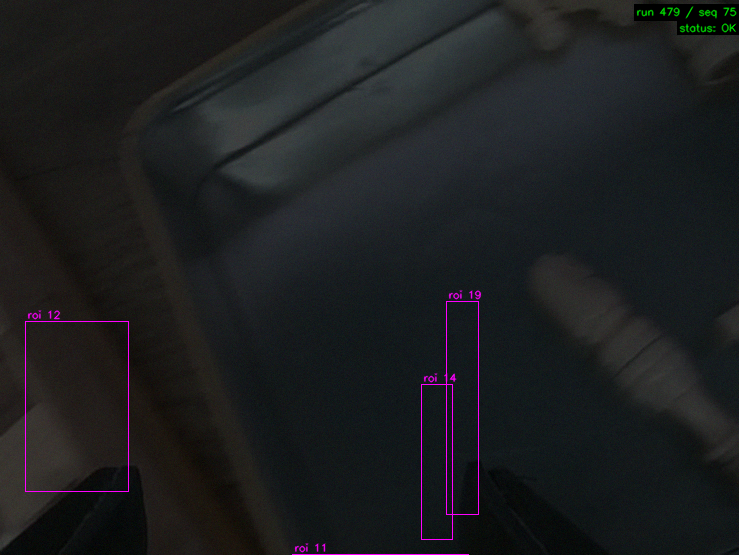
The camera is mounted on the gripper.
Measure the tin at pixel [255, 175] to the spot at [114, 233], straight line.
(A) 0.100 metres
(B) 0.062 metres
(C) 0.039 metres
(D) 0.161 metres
B
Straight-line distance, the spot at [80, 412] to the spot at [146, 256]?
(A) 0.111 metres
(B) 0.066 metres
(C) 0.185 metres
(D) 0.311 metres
B
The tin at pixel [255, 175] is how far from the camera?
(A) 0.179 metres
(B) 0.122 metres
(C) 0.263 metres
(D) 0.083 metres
C
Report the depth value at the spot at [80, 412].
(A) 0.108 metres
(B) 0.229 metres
B
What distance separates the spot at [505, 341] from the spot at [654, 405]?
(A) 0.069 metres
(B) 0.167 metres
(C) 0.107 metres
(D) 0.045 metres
D
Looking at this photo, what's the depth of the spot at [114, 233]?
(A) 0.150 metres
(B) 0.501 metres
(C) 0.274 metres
C
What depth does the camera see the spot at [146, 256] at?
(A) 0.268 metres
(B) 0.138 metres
A
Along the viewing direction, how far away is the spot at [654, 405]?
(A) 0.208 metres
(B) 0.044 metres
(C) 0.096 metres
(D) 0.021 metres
A
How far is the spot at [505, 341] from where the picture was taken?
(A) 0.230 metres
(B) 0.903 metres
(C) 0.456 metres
A
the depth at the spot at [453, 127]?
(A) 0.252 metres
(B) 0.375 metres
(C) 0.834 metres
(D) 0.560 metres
A
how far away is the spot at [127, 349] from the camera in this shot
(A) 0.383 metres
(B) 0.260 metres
B
